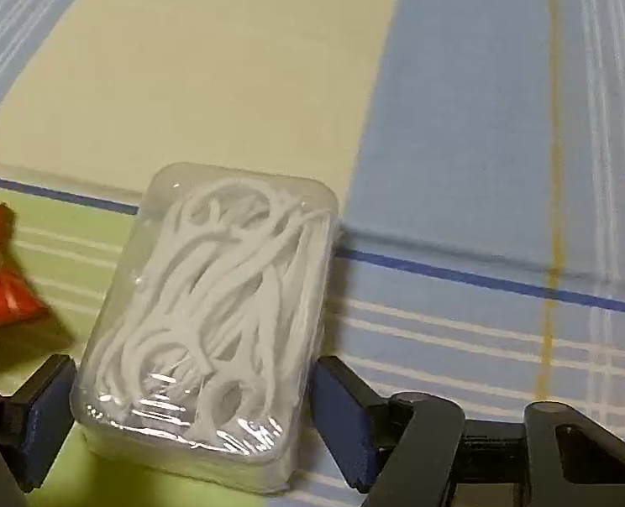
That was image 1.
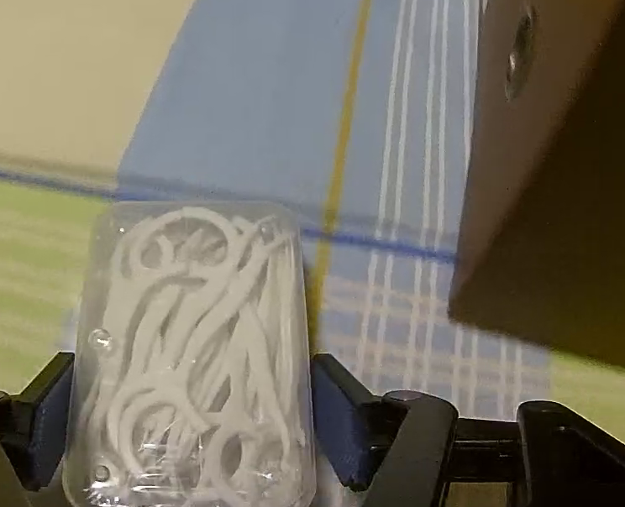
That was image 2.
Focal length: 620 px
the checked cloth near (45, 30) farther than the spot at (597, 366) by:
50 millimetres
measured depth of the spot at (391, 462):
83 millimetres
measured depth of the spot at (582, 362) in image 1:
175 millimetres
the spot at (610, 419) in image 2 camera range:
173 millimetres
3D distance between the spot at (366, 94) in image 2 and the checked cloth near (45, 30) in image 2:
133 millimetres
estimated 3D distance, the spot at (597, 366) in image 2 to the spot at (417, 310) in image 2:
62 millimetres
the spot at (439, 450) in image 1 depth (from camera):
85 millimetres
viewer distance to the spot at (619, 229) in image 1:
196 millimetres
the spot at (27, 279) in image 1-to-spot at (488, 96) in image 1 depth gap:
34 millimetres
